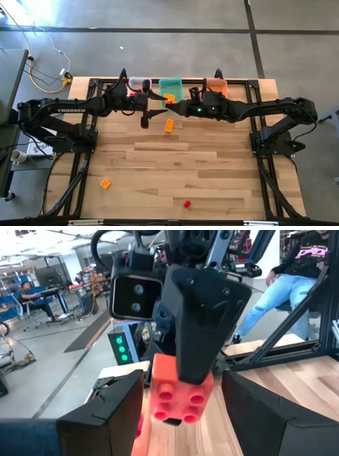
the orange-red brick at (176,391) target offset from the jaw tips (inches; use signs: + is right and down and forward) = [-0.2, 0.5, 0.3]
